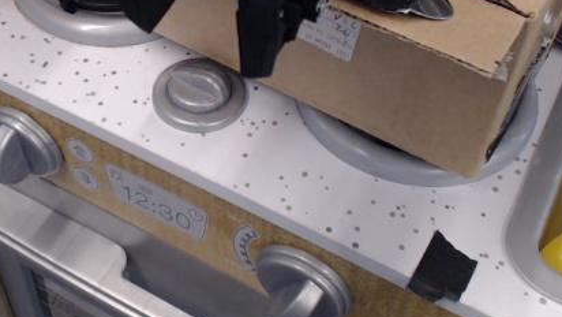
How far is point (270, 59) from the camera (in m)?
0.30
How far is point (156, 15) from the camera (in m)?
0.34
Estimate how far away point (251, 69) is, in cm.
31.1
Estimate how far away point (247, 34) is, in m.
0.29
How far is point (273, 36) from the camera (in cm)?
28.5
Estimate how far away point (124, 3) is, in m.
0.32
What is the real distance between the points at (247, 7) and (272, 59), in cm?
2.9
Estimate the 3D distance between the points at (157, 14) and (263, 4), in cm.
7.6
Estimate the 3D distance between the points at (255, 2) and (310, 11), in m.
0.02
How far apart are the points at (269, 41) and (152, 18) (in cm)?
6.6
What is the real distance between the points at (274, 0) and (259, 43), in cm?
2.4
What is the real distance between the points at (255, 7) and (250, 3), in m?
0.002
